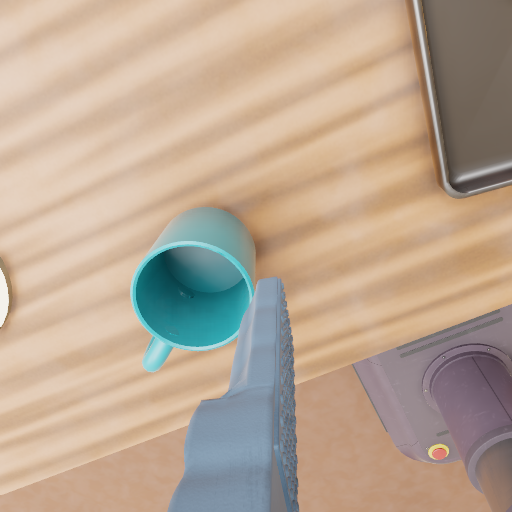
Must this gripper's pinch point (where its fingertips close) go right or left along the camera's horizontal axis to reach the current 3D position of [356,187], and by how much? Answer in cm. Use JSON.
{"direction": "right", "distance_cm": 4.2}

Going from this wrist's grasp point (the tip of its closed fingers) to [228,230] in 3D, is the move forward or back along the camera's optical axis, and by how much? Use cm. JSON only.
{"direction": "forward", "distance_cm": 4.3}

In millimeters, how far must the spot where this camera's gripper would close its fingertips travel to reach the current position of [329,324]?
108

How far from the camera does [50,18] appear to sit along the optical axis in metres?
0.238

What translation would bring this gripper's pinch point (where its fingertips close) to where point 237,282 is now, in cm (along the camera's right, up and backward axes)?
(-2.5, 0.8, -8.4)

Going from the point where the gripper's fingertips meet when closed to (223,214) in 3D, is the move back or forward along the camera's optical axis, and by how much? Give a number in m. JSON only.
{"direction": "forward", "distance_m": 0.061}

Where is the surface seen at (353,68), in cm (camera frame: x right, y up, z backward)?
(4.9, 9.4, -24.2)

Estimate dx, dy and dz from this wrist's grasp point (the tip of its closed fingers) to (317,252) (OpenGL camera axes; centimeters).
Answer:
(2.2, 2.6, -8.1)

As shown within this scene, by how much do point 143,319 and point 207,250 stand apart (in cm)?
6.1

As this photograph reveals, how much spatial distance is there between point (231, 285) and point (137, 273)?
7.5 centimetres

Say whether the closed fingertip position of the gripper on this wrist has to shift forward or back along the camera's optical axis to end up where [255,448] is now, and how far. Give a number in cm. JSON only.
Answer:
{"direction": "back", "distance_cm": 9.1}

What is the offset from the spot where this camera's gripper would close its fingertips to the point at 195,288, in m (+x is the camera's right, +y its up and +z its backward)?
(-0.050, 0.004, -0.087)

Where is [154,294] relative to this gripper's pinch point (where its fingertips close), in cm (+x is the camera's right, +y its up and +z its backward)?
(-6.8, 0.3, -5.4)

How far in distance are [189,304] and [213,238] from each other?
0.063 m

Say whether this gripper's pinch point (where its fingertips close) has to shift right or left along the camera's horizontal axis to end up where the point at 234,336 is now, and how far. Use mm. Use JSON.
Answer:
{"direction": "left", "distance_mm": 24}

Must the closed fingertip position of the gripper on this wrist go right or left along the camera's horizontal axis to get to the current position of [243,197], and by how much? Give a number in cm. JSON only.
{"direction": "left", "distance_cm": 2.1}

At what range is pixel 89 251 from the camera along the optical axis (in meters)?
0.288

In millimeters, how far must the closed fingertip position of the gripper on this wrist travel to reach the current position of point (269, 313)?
35

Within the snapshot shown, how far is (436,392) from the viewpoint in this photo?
1010mm

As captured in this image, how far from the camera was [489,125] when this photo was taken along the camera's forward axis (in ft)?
0.808
